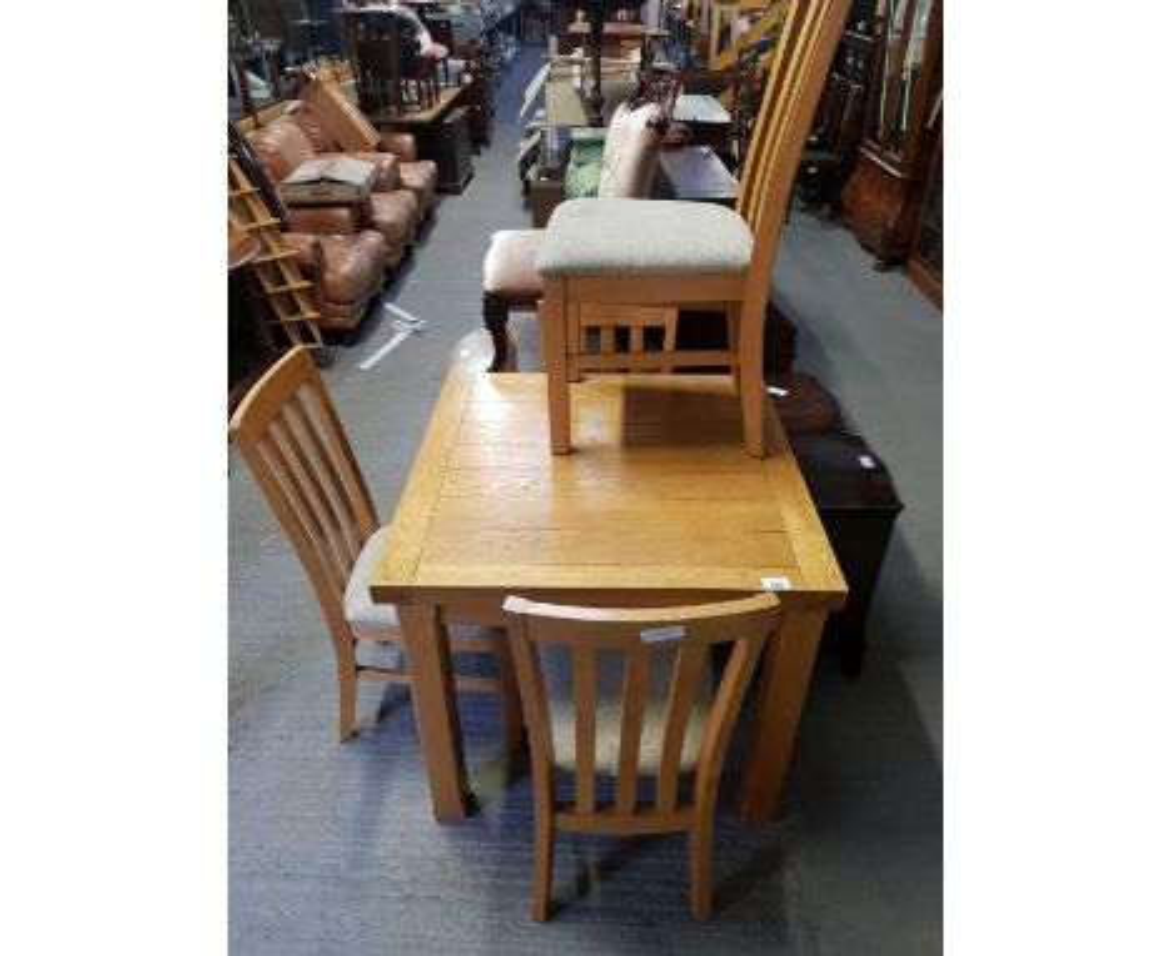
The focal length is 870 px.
Measured point to point, the light oak dining table at (601, 536) and the cream seat cushion at (644, 239) are 0.63 metres apart.
The range from the camera to the cream seat cushion at (644, 239) is 1.83 metres.
Looking through the camera, the light oak dining table is about 1.78 metres away.
The estimated distance from point (746, 541) to the table leg at (436, 711) is 0.75 metres.
